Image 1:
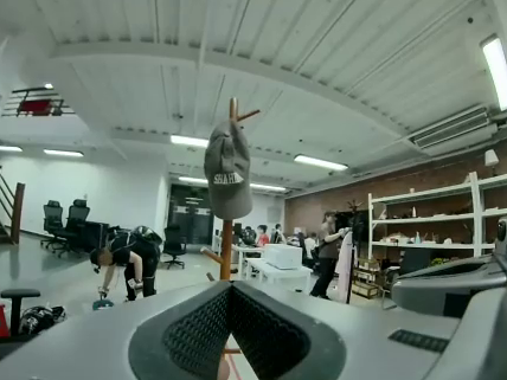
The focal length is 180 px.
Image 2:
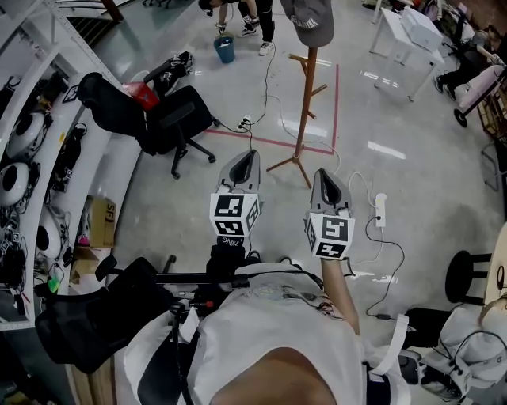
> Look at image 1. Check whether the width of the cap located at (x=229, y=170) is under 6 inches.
yes
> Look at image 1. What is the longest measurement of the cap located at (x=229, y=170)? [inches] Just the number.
10.3
